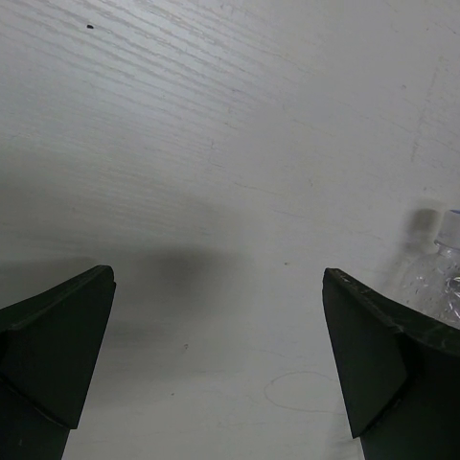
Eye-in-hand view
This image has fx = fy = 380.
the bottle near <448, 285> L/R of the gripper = right
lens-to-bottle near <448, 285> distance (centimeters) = 23.6
